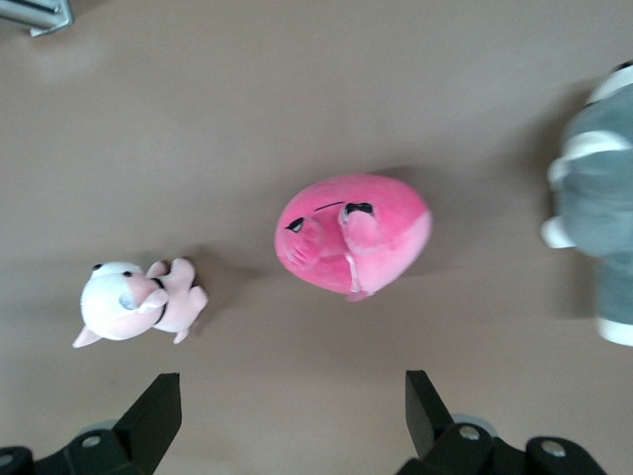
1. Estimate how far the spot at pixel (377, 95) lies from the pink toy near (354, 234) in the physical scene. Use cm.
~23.1 cm
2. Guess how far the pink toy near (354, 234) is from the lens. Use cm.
~35.5 cm
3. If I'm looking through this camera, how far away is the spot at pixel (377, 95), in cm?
~49.3 cm
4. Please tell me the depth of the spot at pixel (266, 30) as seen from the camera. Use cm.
~51.0 cm
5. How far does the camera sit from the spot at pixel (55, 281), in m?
~0.766 m
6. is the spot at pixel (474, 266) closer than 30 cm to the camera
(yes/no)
No
